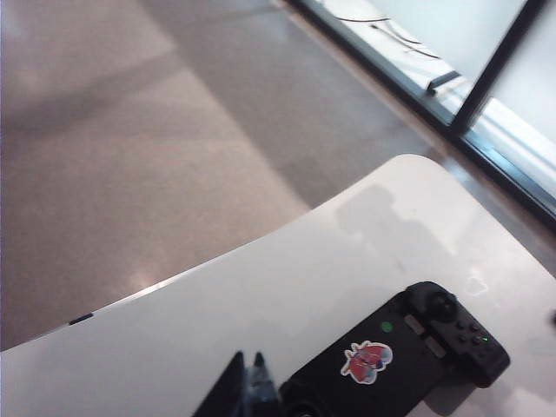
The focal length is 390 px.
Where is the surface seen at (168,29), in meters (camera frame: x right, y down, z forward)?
(-0.558, -0.867, 1.902)

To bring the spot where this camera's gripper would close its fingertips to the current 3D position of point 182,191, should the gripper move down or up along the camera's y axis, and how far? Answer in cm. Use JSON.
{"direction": "up", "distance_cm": 10.0}

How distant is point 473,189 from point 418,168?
44.21 inches

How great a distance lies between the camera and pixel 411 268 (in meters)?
0.457

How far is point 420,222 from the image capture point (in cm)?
49.9

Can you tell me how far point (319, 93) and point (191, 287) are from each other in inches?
59.09

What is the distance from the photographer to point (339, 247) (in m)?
0.461

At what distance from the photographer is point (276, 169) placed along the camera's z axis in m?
1.471

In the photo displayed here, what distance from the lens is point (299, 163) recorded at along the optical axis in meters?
1.503

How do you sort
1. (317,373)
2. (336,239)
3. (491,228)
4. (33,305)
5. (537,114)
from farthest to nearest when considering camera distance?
(537,114) > (33,305) > (491,228) > (336,239) > (317,373)

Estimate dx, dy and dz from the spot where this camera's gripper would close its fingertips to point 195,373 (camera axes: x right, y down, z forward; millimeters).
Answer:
(-72, 111, 267)

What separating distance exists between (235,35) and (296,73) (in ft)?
1.270

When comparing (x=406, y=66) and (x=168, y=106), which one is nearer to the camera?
(x=168, y=106)

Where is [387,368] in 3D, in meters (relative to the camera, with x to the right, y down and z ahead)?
(0.093, 0.144, 0.358)

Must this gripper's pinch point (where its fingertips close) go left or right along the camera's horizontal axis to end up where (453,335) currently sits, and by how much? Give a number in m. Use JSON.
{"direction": "right", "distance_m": 0.167}

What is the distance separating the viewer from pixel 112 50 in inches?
68.99

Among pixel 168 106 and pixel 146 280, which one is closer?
pixel 146 280

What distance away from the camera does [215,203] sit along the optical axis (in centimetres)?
134.4

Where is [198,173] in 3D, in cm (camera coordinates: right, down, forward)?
(-31.1, -13.0, 141.1)

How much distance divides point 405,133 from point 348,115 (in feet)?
0.826

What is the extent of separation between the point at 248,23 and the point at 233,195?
110.6 cm

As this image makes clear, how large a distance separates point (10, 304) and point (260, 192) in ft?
2.619

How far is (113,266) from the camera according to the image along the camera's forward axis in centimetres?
117.0

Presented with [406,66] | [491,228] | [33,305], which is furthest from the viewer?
[406,66]

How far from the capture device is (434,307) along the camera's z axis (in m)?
0.386

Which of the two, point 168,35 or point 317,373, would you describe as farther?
point 168,35

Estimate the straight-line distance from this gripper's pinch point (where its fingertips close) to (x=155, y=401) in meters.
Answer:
0.298
